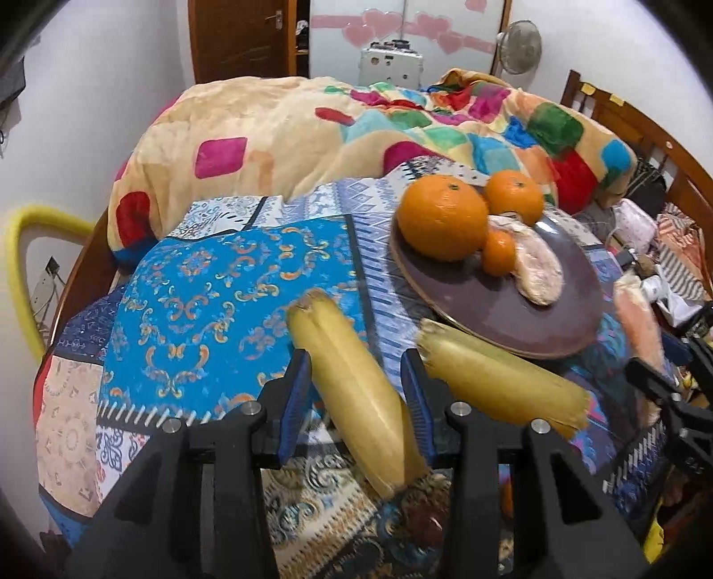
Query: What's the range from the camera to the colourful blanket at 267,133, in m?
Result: 0.394 m.
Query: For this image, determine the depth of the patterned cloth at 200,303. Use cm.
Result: 17.3 cm.
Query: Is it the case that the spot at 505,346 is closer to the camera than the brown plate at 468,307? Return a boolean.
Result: True
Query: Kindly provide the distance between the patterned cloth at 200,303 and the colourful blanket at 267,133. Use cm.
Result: 35.3 cm.
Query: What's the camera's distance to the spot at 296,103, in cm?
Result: 50.1 cm.
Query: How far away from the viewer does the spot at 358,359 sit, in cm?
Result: 12.1 cm.
